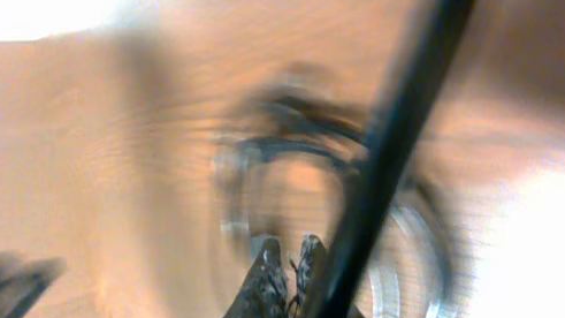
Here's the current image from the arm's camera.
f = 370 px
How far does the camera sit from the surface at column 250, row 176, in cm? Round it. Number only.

27

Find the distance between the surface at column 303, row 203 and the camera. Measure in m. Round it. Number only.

0.22

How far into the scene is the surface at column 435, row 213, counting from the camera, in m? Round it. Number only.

0.15

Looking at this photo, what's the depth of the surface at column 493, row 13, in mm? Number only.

120

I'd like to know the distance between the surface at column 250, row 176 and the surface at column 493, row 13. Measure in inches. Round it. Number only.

7

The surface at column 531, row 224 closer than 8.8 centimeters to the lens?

no

